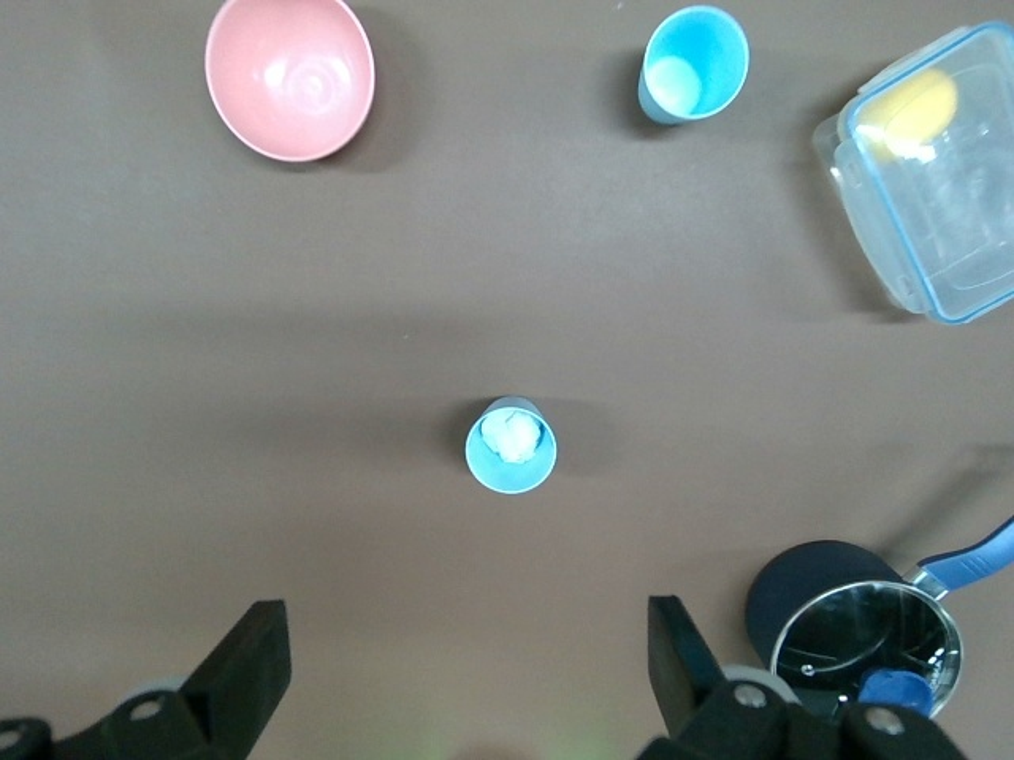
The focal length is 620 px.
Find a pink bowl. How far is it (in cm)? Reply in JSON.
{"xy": [290, 72], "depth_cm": 51.7}
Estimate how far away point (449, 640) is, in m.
0.65
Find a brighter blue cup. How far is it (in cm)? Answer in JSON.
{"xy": [694, 67], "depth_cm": 51.1}
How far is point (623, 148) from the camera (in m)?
0.53
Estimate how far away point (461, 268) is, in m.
0.56
